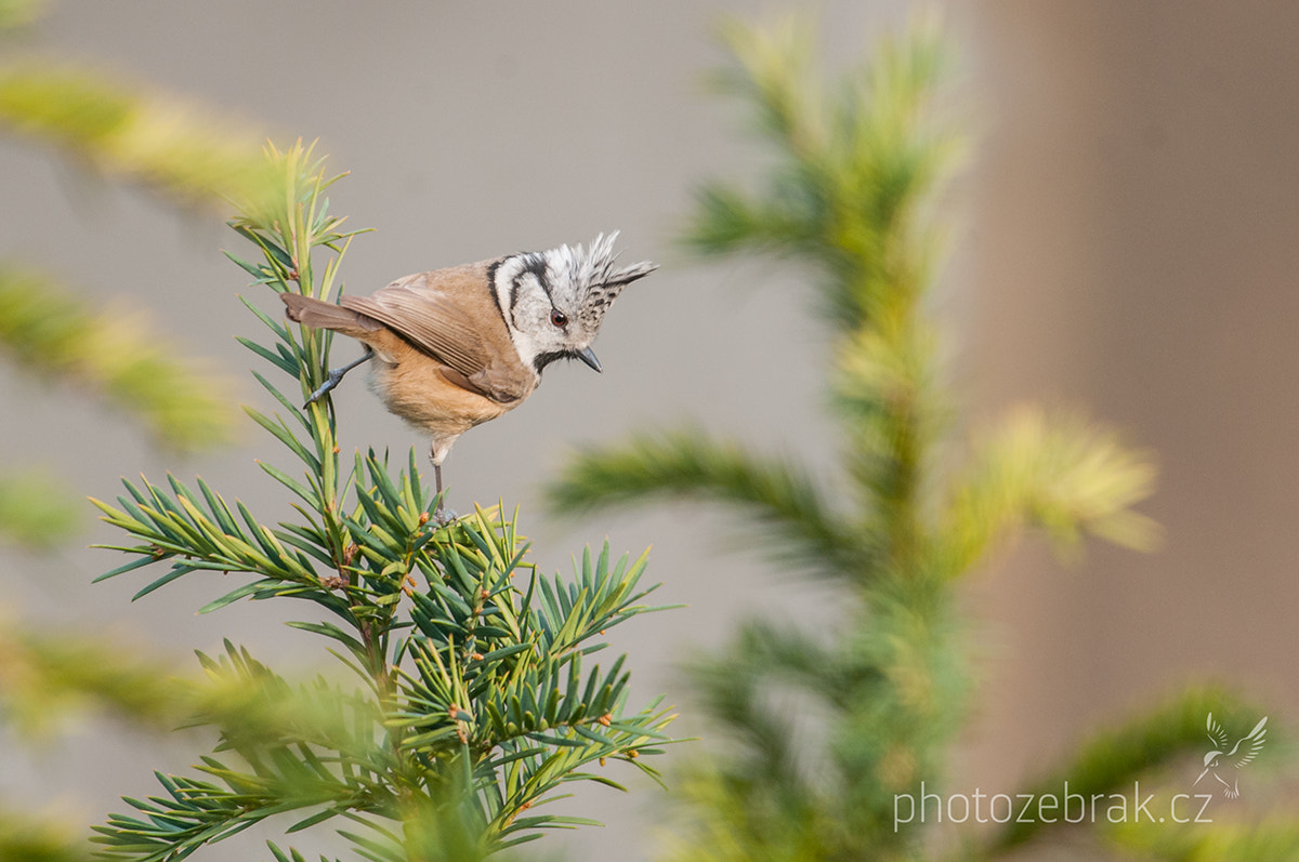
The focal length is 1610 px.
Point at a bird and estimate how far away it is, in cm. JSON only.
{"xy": [472, 332], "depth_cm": 48.3}
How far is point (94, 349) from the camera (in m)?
0.432
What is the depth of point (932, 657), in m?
0.484
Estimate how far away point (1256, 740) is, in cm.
47.8
